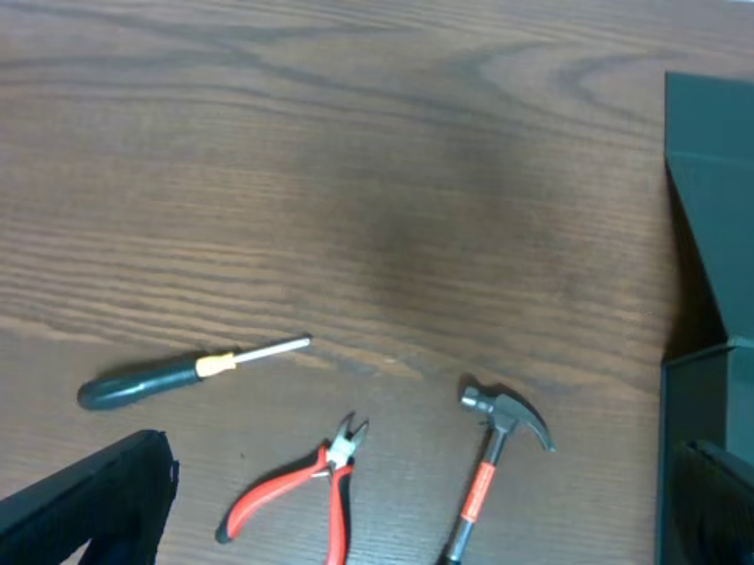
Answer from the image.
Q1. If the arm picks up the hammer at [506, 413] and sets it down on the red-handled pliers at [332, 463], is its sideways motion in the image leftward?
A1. yes

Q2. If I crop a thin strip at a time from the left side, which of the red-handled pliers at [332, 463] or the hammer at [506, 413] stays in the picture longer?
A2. the hammer

